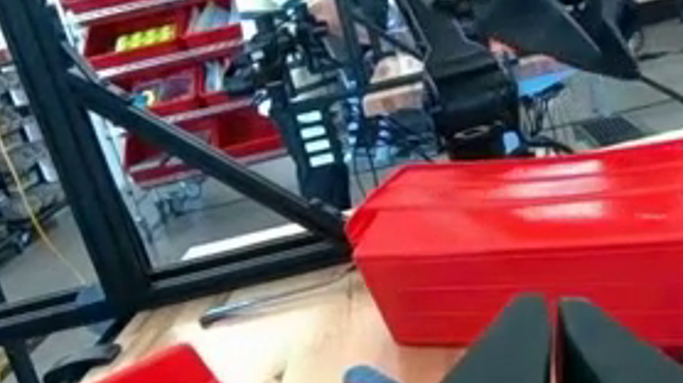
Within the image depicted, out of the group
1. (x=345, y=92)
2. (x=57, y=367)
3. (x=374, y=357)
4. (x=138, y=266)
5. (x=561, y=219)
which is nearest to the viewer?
(x=561, y=219)

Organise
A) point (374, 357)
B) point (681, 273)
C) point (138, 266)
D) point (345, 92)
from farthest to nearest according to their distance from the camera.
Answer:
1. point (345, 92)
2. point (138, 266)
3. point (374, 357)
4. point (681, 273)

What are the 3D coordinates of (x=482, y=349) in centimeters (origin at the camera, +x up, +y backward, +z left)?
(-1.7, -8.5, -1.5)

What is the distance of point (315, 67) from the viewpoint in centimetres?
249.4

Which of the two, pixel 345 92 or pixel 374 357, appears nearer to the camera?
pixel 374 357

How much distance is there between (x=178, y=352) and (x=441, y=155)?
388 mm

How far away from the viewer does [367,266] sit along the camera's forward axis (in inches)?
21.32

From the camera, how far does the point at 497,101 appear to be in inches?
28.15

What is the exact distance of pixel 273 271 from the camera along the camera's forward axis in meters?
0.792

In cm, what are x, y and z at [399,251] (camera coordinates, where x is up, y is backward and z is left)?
(-3.9, -52.4, -3.9)

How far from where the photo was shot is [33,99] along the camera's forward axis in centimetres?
75.6

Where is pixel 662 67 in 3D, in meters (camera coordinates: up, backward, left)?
(0.842, -5.122, -2.160)

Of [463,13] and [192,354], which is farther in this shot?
[463,13]

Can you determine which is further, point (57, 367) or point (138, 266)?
point (138, 266)

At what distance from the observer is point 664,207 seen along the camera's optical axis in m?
0.445

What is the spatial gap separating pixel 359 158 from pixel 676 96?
2714 millimetres

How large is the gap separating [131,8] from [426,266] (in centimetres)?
355.6

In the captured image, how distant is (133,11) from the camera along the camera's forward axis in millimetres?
3827

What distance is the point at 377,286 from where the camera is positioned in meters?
0.547

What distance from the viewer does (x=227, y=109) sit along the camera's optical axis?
12.281ft

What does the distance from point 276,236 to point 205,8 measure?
3.154 meters

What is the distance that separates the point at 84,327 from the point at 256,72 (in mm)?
1647

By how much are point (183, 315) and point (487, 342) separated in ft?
2.356
